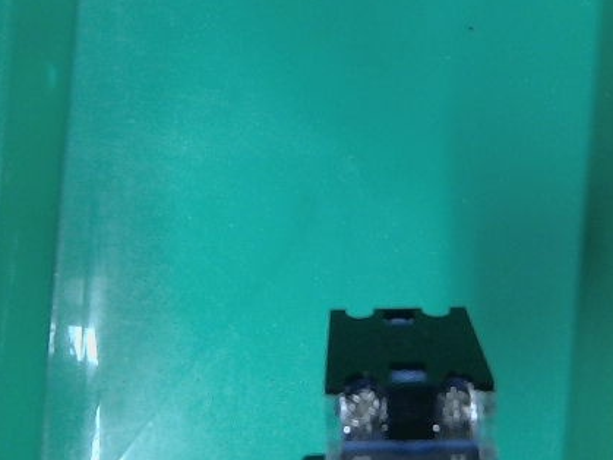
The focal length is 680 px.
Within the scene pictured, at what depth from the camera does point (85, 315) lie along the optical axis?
254 mm

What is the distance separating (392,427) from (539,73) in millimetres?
169

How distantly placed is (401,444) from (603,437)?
0.513 ft

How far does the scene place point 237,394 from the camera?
9.86 inches

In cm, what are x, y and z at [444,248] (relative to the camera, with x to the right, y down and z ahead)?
(5.0, 0.7, 24.7)

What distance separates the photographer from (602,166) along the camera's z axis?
9.58 inches

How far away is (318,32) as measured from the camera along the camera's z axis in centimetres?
25.0

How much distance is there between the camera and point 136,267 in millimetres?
253

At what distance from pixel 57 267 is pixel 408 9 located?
0.520ft

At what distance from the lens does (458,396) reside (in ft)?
0.401

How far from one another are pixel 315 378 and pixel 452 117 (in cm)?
10.8

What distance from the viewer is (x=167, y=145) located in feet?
0.828

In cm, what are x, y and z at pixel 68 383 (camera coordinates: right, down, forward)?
(-8.7, 5.6, 25.4)

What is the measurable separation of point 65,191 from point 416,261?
5.14 inches

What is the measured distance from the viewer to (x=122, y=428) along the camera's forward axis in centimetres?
25.3

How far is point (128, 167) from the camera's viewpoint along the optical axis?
0.830 ft

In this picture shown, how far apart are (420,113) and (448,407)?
147mm

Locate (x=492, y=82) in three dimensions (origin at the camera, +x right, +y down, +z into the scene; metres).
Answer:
(0.068, -0.054, 0.246)
